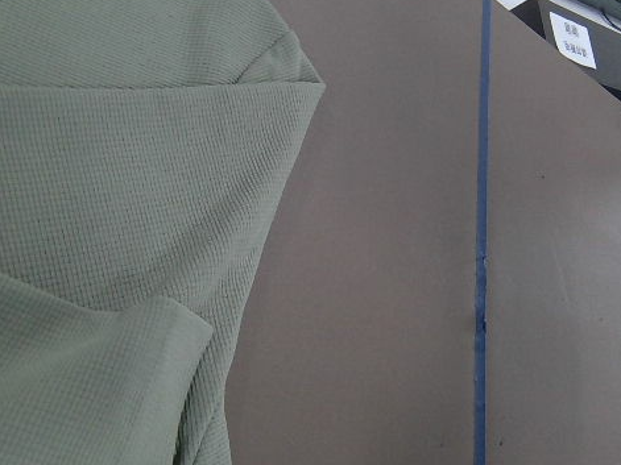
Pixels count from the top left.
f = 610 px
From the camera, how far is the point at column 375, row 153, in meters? Roughly 0.370 meters.
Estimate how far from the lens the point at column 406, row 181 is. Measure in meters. Maybe 0.381 meters.
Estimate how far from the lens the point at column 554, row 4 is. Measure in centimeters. Looks like 65.5 centimeters.
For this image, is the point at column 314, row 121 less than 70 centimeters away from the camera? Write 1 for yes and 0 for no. 1
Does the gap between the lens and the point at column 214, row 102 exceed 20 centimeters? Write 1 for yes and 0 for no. 1
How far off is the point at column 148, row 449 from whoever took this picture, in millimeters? It's about 237 millimeters away.
